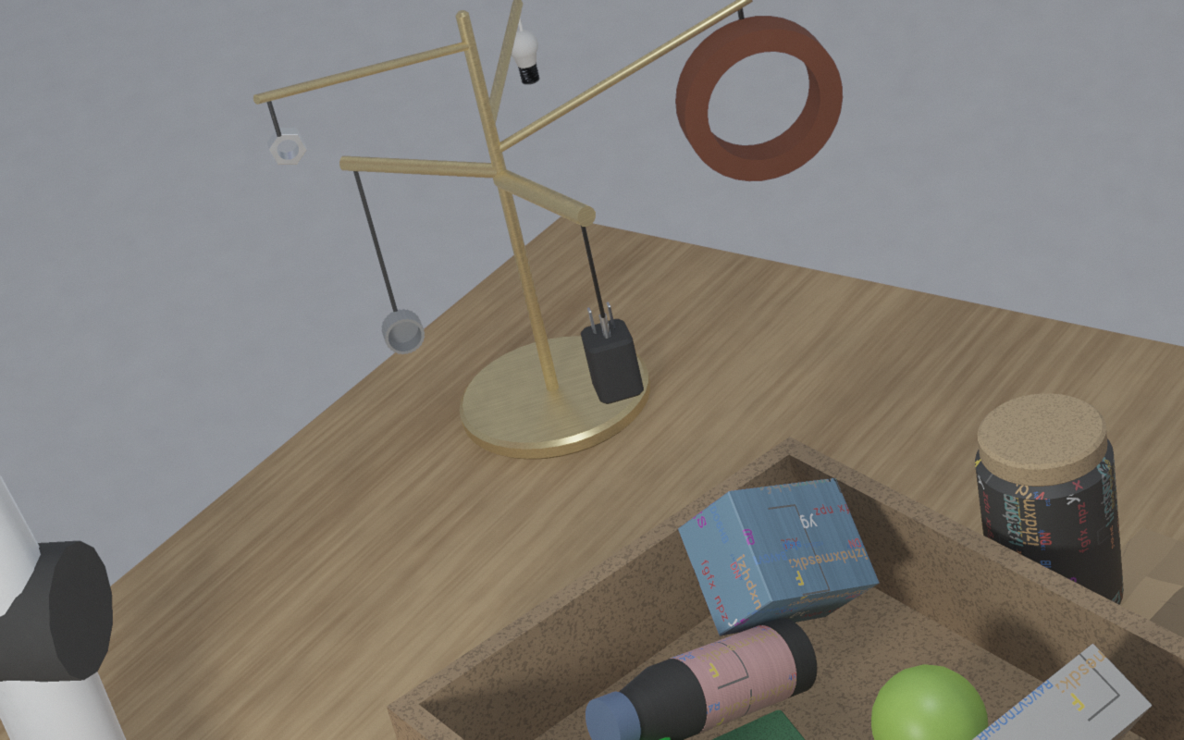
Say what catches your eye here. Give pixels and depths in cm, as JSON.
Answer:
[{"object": "jar", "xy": [1053, 488], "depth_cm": 114.9}, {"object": "bottle", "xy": [708, 685], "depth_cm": 111.8}]

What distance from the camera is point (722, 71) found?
137.5cm

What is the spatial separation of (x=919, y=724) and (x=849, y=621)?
166 mm

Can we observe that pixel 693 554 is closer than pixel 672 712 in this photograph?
No

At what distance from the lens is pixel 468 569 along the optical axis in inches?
53.69

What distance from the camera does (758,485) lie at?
1264 mm

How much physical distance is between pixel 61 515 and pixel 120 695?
132.1 cm

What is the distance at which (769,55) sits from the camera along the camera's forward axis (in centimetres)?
327.5

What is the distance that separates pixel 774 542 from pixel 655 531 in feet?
0.330

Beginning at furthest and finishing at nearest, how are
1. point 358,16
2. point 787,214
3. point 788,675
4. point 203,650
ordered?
point 358,16, point 787,214, point 203,650, point 788,675

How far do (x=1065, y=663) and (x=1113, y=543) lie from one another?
0.078 meters

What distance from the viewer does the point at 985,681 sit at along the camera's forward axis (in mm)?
1186

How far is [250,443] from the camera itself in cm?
265.1

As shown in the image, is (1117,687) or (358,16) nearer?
(1117,687)

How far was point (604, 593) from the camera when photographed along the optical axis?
1212 mm

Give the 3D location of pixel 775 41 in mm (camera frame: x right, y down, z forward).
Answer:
(117, -210, 1373)

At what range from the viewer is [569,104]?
54.54 inches

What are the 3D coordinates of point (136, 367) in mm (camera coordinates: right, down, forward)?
(-606, -3, 2858)
